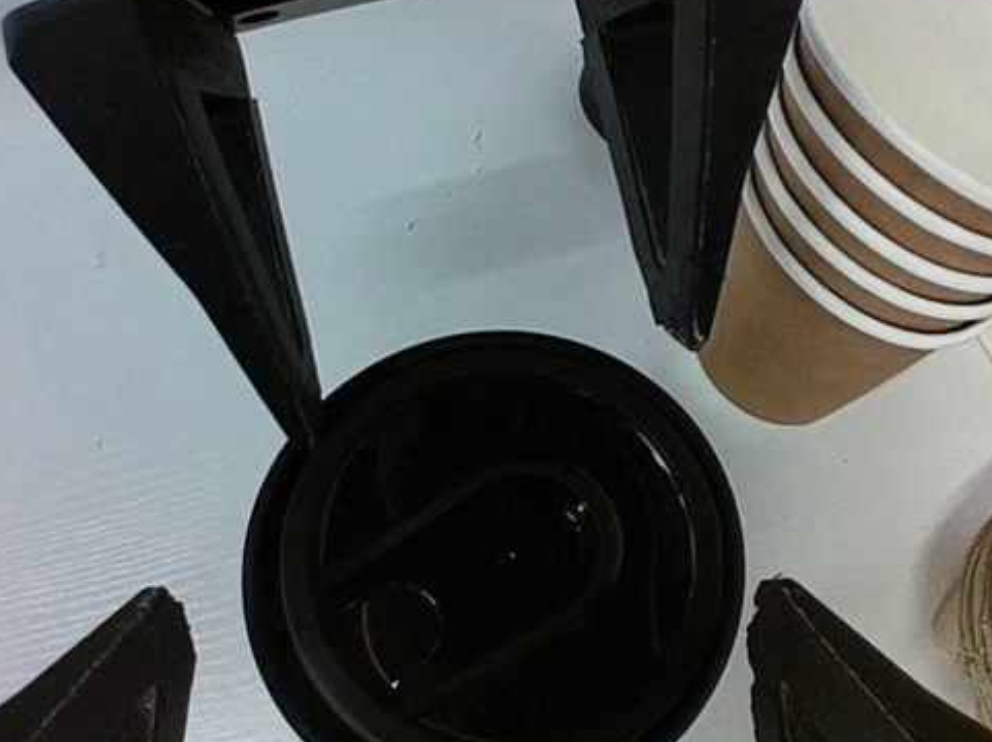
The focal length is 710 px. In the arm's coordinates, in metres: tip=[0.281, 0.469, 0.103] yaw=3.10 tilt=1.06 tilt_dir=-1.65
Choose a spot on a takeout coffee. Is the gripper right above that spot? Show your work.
Takeout coffee: at (493, 536)
Spot straight below the gripper: (463, 634)
Offset right in the image: about 0.005 m
Offset up in the image: about 0.016 m
Image right, in the arm's axes = (cos(yaw), sin(yaw)) = (cos(3.10), sin(3.10)) = (-0.999, 0.042)
Image up, in the arm's axes = (-sin(yaw), cos(yaw)) = (-0.042, -0.999)
Move = offset right * image right + offset up * image up = 0.005 * (-0.999, 0.042) + 0.016 * (-0.042, -0.999) = (-0.006, -0.016) m
New position = tip + move = (0.281, 0.469) + (-0.006, -0.016) = (0.275, 0.453) m
Distance to move = sqrt((-0.006)^2 + (-0.016)^2) = 0.017 m
Lined up (within 0.02 m)? 0.017 < 0.02, so yes
